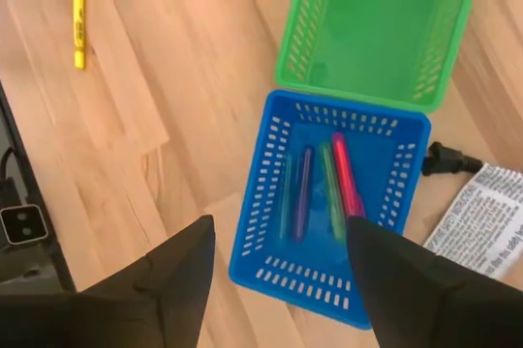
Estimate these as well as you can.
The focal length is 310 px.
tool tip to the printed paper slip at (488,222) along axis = 12 cm
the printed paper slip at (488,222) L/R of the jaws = right
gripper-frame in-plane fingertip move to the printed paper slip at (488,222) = right: 17 cm; down: 6 cm
